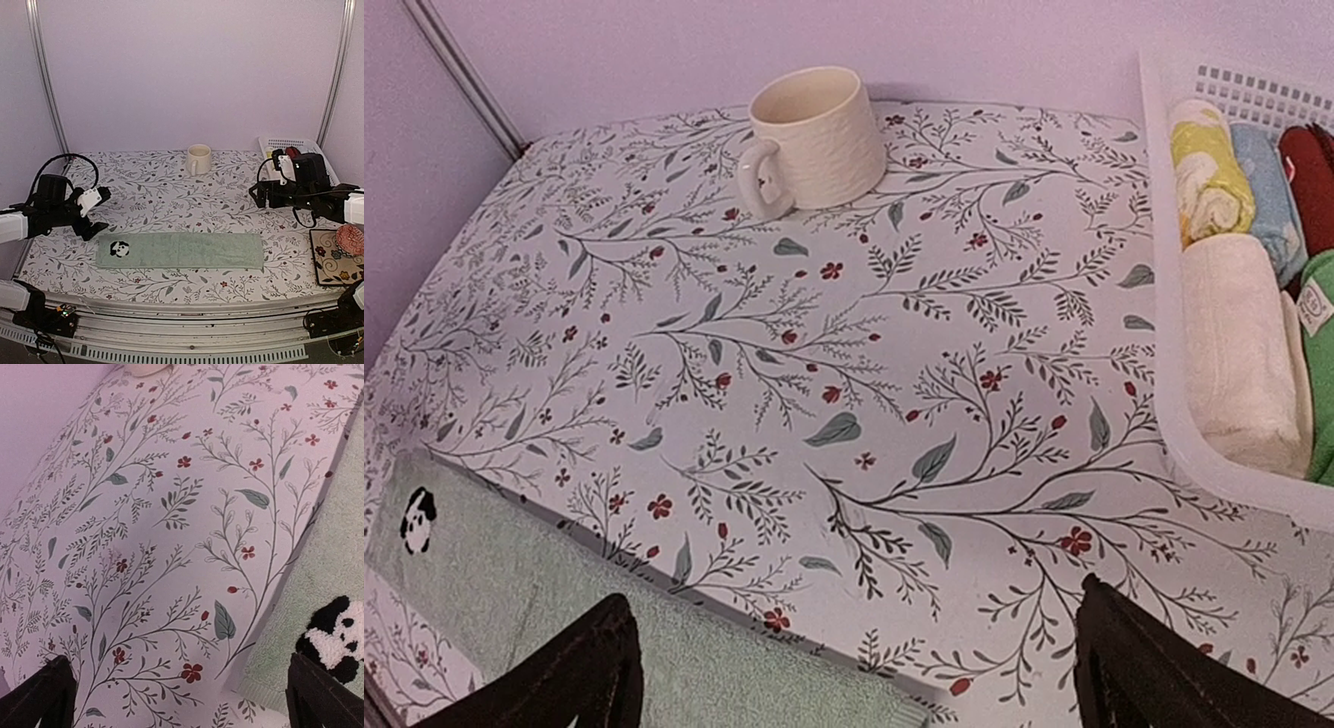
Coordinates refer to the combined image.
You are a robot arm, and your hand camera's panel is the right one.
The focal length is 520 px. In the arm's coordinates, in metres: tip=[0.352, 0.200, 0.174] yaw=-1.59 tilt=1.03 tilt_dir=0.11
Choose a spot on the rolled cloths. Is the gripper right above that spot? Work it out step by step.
Rolled cloths: at (1251, 349)
Spot straight below the gripper: (927, 642)
Gap right in the picture ≈ 0.179 m
Gap up in the picture ≈ 0.105 m
Picture right, in the arm's axes = (cos(yaw), sin(yaw)) = (cos(-1.59), sin(-1.59)) = (-0.019, -1.000)
Picture up, in the arm's axes = (-sin(yaw), cos(yaw)) = (1.000, -0.019)
Move = gap right · picture right + gap up · picture up = 0.179 · (-0.019, -1.000) + 0.105 · (1.000, -0.019) = (0.102, -0.181) m
New position = tip + move = (0.352, 0.200) + (0.102, -0.181) = (0.454, 0.019) m
Distance to move = √(0.102² + (-0.181)²) = 0.208 m
Lined up (within 0.02 m)? 0.208 ≥ 0.02, so no
